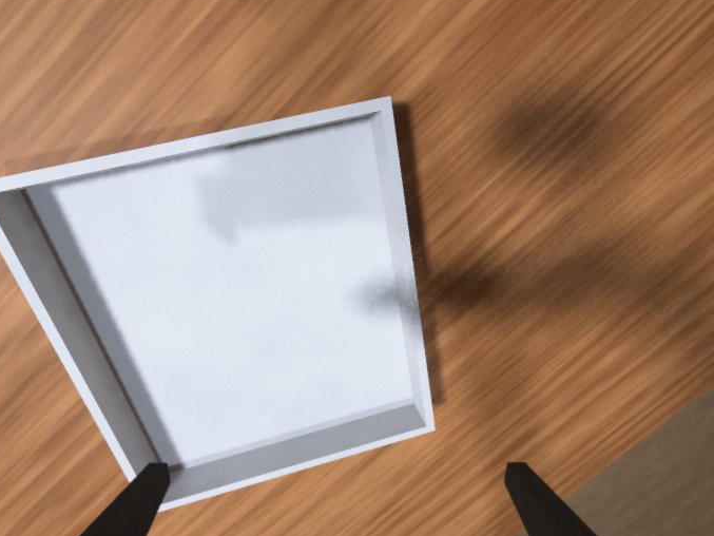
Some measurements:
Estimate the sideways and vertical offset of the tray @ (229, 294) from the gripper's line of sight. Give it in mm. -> Left 62mm / up 10mm.
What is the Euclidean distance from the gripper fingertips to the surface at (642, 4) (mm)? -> 279mm.
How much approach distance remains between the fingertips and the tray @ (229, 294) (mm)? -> 113mm.
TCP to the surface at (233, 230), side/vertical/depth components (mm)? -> Left 56mm / up 47mm / forward 113mm.
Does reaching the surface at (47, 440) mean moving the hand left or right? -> Left.
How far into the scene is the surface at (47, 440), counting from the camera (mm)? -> 218mm.
